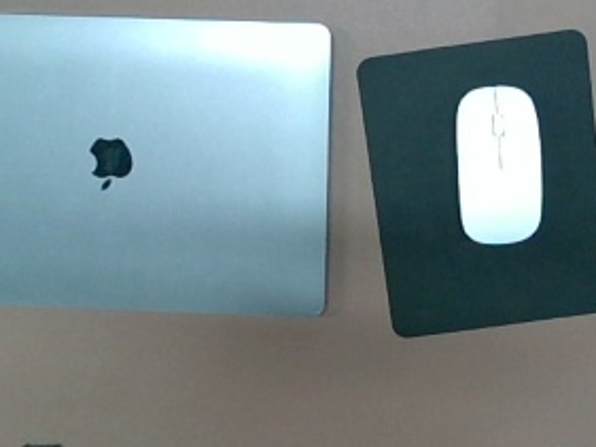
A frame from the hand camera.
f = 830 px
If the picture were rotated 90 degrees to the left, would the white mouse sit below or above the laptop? above
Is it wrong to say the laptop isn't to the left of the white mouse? yes
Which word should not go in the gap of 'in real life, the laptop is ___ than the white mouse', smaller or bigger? smaller
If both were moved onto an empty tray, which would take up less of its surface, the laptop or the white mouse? the white mouse
